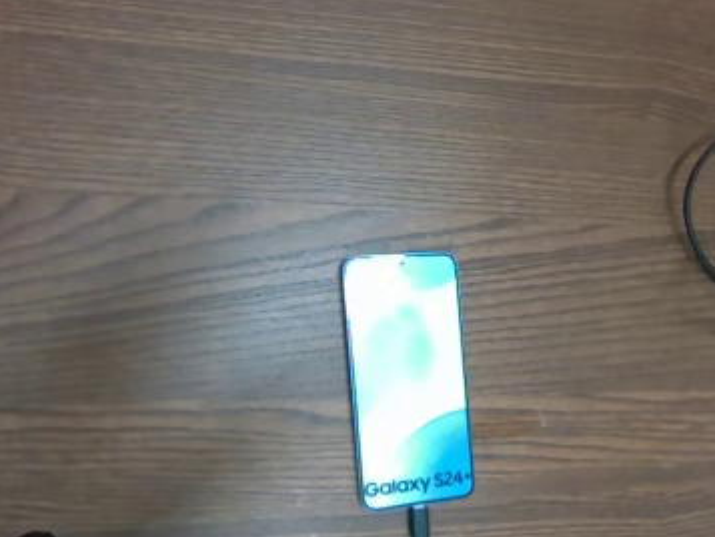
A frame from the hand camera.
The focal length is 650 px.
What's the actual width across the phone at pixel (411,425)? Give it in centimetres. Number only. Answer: 7.4
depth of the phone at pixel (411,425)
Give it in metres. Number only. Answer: 0.411
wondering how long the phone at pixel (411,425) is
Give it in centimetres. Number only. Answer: 15.7
